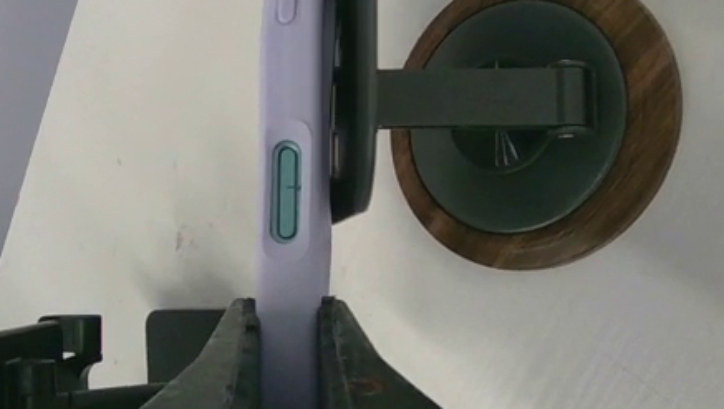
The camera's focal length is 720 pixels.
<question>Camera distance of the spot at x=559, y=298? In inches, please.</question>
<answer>Roughly 8.5 inches from the viewpoint.</answer>
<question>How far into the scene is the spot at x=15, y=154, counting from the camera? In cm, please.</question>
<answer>Maybe 47.1 centimeters.</answer>
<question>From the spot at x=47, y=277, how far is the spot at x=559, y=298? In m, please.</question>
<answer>About 0.316 meters apart.</answer>
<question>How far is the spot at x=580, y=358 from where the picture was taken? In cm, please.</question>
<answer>Somewhere near 21.1 centimeters.</answer>
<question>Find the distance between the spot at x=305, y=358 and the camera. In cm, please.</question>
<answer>I'd say 12.3 centimeters.</answer>
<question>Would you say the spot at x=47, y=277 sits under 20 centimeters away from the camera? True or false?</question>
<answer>False</answer>
